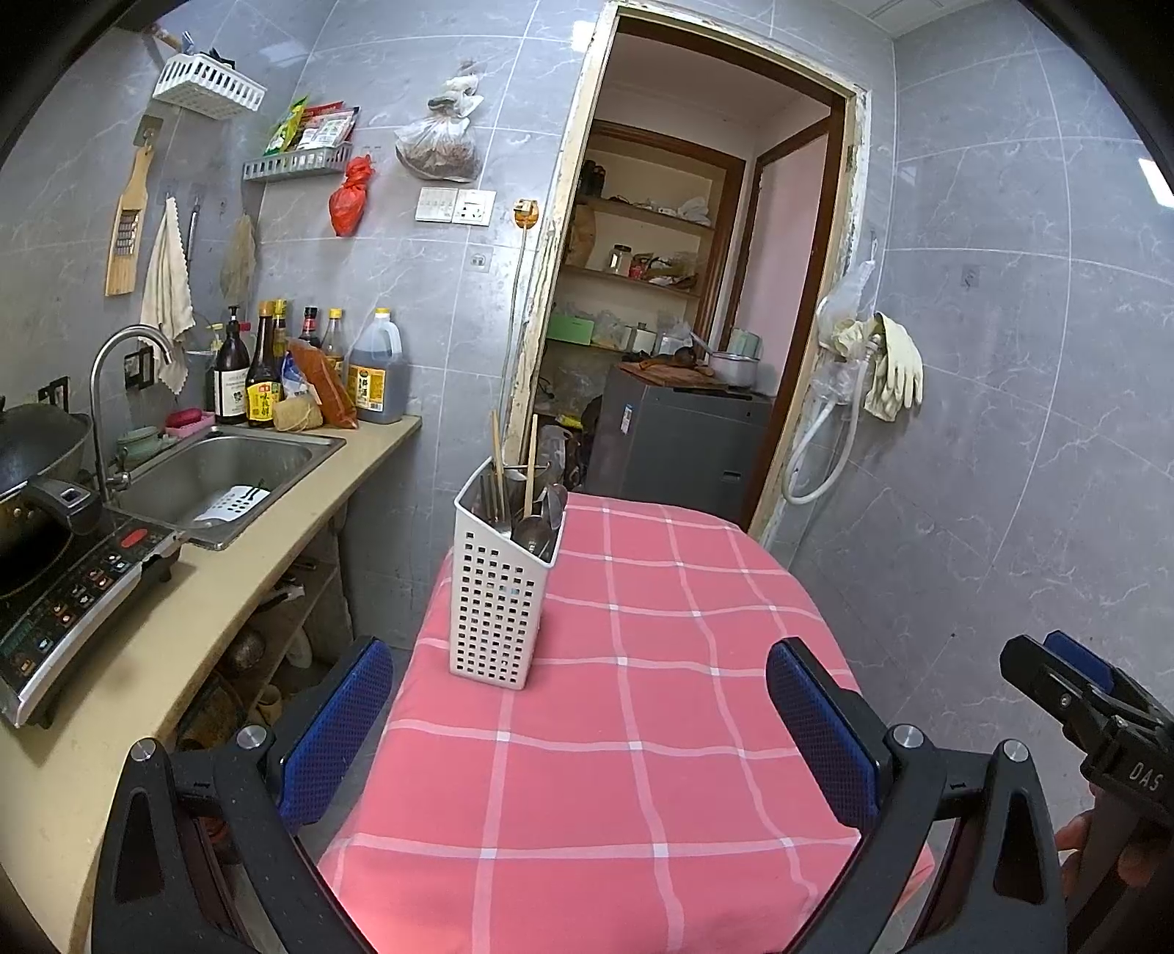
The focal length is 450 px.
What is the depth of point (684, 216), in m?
1.85
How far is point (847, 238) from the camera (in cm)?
84.9
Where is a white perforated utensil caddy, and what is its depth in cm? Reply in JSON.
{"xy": [499, 581], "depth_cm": 32.4}
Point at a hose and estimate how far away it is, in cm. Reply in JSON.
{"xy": [858, 392], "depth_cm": 86.2}
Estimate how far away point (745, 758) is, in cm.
32.5
